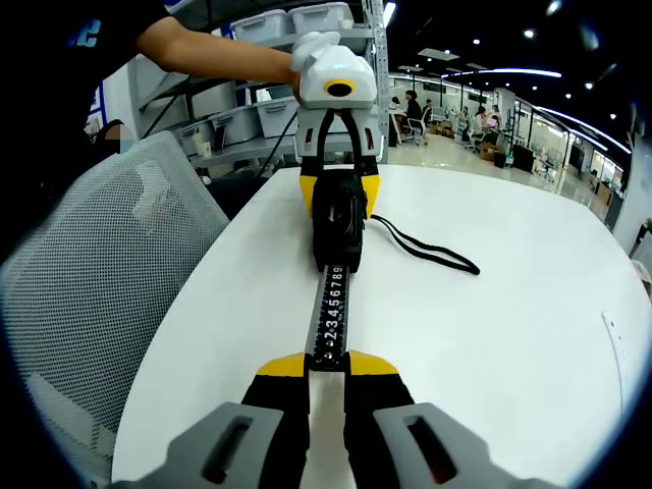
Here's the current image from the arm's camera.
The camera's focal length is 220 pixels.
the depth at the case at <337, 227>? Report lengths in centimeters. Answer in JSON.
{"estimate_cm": 18.0}
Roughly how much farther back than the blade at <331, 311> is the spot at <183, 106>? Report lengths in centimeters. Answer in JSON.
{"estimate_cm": 100.1}
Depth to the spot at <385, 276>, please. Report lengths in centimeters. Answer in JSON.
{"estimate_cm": 20.6}
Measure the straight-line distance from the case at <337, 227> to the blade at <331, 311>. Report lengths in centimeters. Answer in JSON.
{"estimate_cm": 7.0}
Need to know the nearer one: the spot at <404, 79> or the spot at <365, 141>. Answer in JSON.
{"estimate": "spot at <365, 141>"}
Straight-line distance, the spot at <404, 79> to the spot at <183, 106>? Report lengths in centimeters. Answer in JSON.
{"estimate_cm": 566.6}
